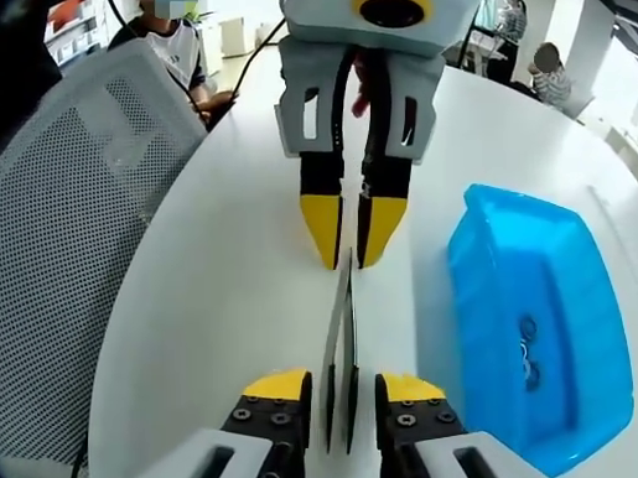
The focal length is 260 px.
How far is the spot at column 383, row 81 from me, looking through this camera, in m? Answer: 0.111 m
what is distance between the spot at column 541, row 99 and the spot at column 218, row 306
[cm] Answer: 230.5 cm
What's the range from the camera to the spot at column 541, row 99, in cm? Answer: 121.3 cm
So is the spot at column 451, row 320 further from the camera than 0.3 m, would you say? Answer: no
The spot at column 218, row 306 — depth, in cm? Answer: 14.7 cm
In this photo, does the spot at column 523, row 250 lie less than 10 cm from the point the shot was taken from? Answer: no
